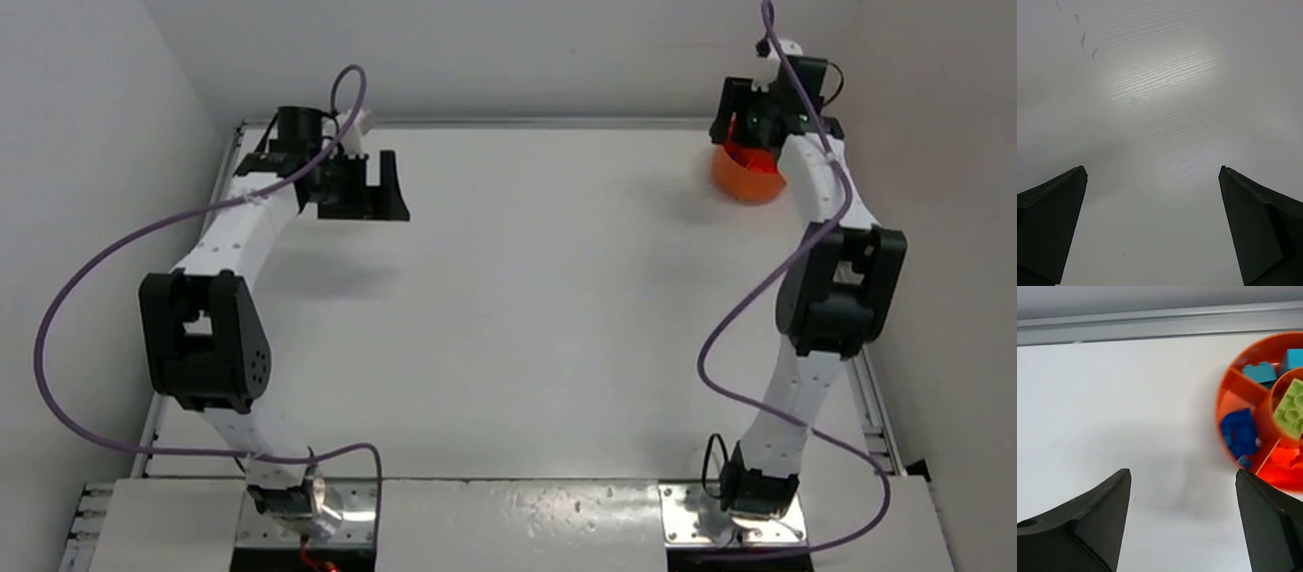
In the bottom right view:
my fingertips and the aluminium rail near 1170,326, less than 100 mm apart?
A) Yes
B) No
B)
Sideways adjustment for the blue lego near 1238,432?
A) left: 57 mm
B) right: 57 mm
B)
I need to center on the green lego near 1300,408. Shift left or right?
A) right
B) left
A)
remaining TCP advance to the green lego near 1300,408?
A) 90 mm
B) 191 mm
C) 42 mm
A)
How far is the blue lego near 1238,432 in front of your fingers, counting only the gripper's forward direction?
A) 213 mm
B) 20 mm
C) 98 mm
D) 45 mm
C)
